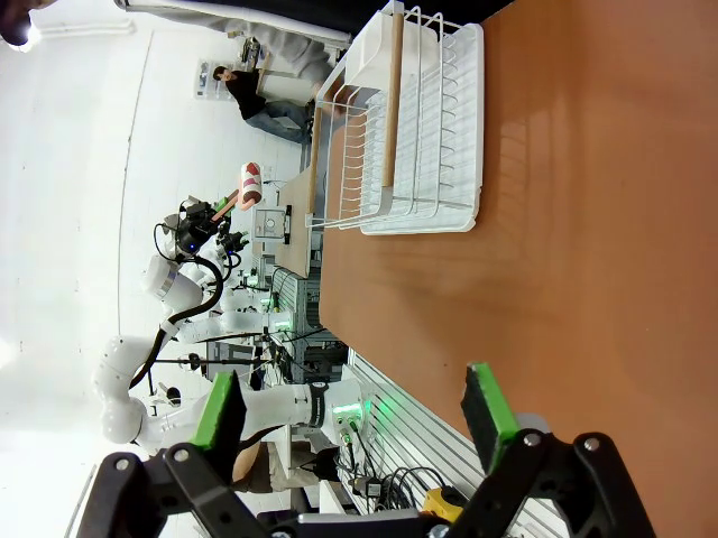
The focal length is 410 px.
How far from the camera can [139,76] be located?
330.5cm

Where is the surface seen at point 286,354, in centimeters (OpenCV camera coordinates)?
(-41.2, 43.8, 223.4)

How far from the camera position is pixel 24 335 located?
3160 millimetres

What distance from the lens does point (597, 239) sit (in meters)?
0.348

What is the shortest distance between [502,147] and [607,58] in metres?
0.197

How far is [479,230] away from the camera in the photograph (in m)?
0.540

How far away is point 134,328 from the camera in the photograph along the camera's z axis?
364.2 centimetres

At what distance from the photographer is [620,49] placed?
0.300m

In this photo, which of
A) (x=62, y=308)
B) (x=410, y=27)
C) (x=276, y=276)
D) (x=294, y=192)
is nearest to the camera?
(x=410, y=27)

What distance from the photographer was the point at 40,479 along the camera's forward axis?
2.736 m

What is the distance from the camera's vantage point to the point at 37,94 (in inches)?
114.18

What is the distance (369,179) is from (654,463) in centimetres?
79.0

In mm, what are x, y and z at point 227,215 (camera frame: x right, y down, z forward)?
(-348, -161, 1021)

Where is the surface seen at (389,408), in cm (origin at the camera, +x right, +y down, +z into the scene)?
(7.1, 31.3, 93.1)

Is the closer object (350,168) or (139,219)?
(350,168)

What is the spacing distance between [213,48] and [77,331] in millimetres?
3201

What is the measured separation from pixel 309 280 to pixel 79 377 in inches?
124.91

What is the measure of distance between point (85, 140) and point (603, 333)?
4325 millimetres

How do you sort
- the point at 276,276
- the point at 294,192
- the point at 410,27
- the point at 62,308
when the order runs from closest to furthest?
1. the point at 410,27
2. the point at 294,192
3. the point at 276,276
4. the point at 62,308

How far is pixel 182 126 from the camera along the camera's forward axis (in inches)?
139.93

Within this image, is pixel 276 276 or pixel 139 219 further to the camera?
pixel 139 219

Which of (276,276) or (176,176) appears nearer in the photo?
(276,276)

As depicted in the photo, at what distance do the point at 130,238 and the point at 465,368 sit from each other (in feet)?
12.609
